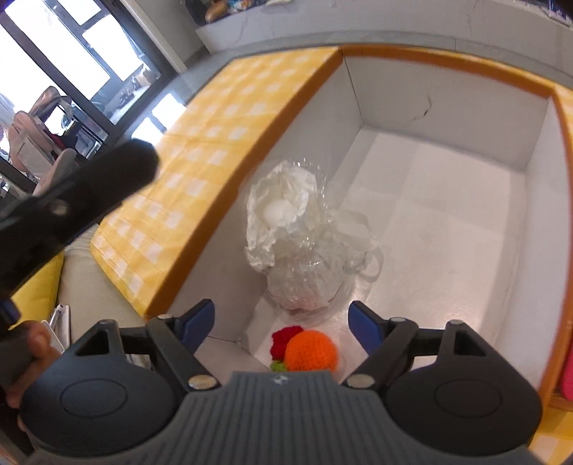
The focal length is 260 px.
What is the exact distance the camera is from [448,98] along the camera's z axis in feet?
0.64

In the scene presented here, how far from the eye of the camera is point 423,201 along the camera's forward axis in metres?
0.24

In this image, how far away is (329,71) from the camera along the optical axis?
21.8cm

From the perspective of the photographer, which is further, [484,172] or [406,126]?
[406,126]

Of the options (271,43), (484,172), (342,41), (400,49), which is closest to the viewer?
(400,49)

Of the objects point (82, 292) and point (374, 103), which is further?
point (82, 292)

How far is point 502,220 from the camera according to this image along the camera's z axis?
0.633 feet

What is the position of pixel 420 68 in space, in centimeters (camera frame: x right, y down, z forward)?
(13.0, -16.5, 18.9)

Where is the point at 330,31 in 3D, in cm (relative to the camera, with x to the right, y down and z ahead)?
(32.6, -145.9, 140.0)

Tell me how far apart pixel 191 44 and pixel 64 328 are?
9.006 feet

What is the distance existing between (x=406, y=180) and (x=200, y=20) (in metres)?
2.64

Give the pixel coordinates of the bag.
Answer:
(286, 222)

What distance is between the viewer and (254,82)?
18.71 inches

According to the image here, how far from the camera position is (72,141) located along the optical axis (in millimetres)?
1560

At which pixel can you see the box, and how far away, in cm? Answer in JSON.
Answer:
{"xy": [447, 64], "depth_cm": 16.7}

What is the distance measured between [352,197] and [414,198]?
0.07 m

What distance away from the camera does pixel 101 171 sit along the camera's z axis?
2.97 inches

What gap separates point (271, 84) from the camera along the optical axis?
0.45m

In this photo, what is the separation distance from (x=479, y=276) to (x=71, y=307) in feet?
2.46
